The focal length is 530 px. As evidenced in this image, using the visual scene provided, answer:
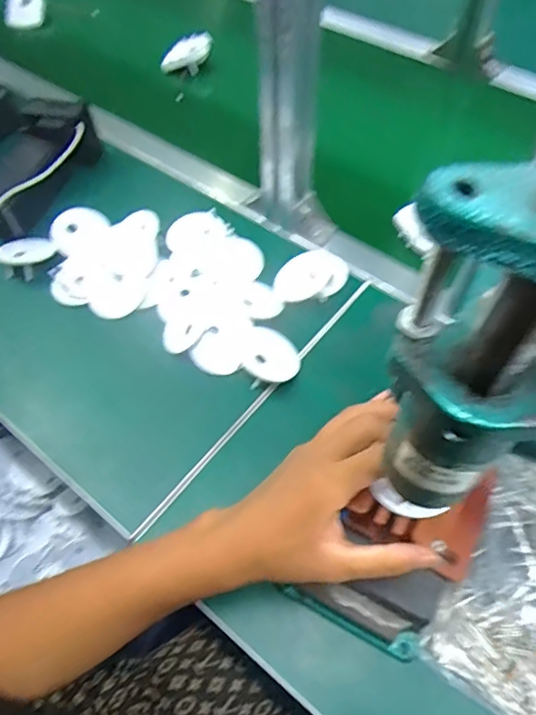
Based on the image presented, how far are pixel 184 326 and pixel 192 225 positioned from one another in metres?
0.14

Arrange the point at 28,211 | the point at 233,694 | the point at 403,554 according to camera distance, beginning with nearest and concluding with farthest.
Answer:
the point at 403,554
the point at 233,694
the point at 28,211

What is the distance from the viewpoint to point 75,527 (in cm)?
75.5

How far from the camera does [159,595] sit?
0.36 meters

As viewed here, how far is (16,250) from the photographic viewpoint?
558 millimetres

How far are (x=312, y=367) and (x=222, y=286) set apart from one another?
134 mm

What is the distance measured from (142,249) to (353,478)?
0.35 metres

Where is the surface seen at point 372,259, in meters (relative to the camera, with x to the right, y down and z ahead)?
(0.125, -0.117, 0.629)

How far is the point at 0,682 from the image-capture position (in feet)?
1.13

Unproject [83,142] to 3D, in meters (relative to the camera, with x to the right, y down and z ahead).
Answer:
(-0.210, -0.245, 0.601)

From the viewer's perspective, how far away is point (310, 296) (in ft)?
1.78

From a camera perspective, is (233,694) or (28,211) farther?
(28,211)

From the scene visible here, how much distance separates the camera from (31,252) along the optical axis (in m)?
0.56

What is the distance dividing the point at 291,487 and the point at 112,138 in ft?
1.62

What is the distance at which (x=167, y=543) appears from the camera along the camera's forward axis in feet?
1.22

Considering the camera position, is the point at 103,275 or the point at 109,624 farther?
the point at 103,275

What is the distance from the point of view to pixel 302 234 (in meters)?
0.60

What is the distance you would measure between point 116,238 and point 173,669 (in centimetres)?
44.2

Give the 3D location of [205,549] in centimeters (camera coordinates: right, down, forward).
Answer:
(-4.1, 12.5, 34.4)

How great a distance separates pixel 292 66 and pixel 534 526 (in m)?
0.41

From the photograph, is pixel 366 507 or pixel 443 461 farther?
pixel 366 507

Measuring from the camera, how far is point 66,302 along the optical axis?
544mm

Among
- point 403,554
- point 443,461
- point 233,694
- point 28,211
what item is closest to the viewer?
point 443,461
